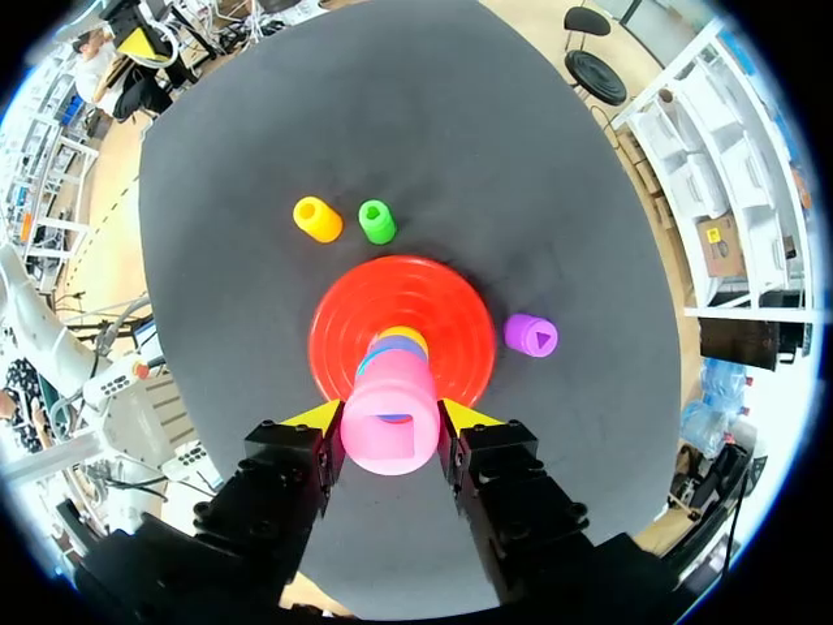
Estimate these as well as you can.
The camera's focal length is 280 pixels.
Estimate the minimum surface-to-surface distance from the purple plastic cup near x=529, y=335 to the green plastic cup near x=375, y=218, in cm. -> roughly 13.1 centimeters
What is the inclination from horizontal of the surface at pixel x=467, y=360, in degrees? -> roughly 3°
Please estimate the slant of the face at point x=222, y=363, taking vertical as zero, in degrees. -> roughly 90°
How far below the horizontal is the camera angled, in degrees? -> roughly 88°
